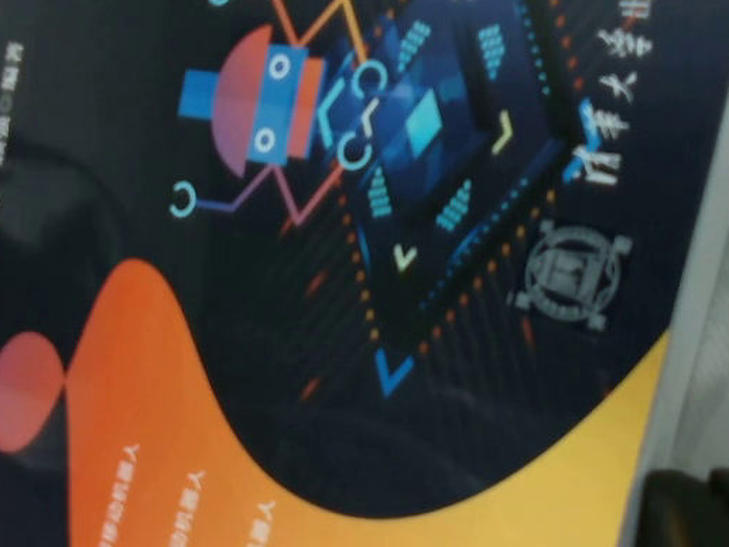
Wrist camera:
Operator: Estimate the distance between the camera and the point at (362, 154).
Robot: The photo places the point at (362, 154) at a depth of 0.12 meters.
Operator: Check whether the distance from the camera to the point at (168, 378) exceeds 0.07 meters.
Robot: Yes
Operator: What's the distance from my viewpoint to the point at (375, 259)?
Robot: By my estimate, the point at (375, 259) is 0.12 meters from the camera.
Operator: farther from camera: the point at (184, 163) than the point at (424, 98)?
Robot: Yes
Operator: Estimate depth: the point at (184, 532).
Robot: The range from the camera to the point at (184, 532) is 0.14 meters.
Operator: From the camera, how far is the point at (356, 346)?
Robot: The camera sees the point at (356, 346) at a depth of 0.12 meters.
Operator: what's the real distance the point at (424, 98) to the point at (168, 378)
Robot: The Euclidean distance from the point at (424, 98) to the point at (168, 378) measures 0.06 meters.
